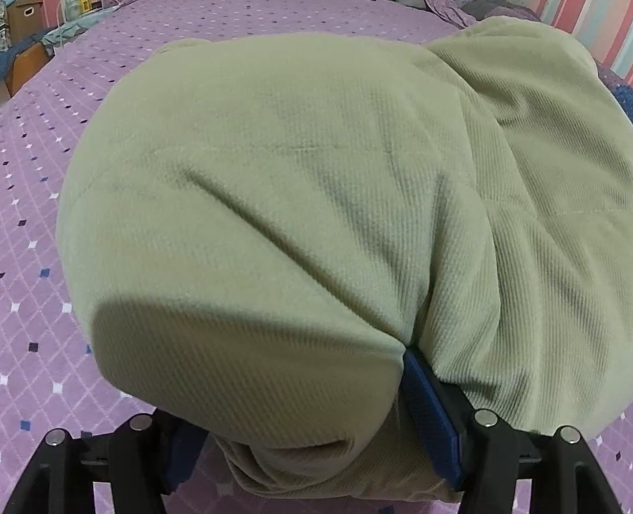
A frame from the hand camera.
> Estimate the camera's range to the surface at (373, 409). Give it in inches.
about 3.2 inches
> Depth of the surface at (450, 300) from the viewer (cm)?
about 9.0 centimeters
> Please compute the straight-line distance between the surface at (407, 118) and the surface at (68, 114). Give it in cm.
about 36.6 centimeters
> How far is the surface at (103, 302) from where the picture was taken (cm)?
about 6.1 centimeters
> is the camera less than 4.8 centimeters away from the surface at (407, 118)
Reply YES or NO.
NO
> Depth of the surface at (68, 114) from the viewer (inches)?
about 9.8 inches
